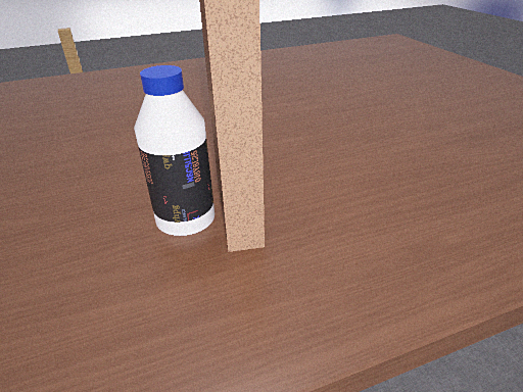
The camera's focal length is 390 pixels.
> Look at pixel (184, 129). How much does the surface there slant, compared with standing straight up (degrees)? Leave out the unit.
28
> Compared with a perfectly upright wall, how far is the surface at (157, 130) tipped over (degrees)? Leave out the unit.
28
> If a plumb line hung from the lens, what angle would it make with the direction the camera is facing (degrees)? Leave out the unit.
55
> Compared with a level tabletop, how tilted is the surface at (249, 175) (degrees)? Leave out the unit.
90
